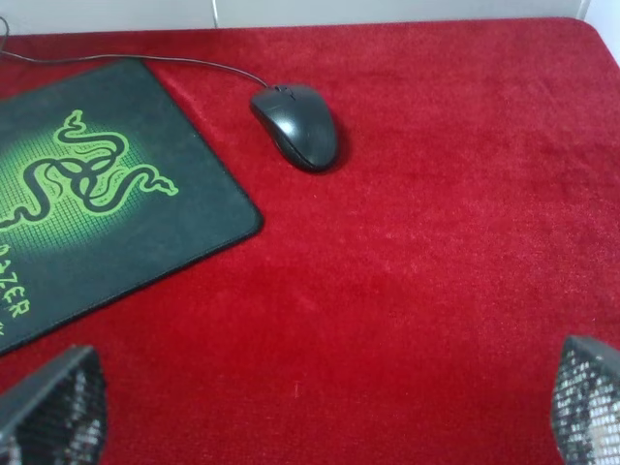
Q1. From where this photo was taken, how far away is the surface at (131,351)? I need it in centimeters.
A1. 40.3cm

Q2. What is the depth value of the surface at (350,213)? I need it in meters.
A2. 0.477m

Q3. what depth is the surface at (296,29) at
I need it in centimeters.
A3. 64.9cm

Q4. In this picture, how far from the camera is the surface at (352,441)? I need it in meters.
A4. 0.363m

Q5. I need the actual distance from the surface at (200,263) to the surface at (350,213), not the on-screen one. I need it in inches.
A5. 5.0in

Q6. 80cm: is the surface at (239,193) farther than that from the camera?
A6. nope

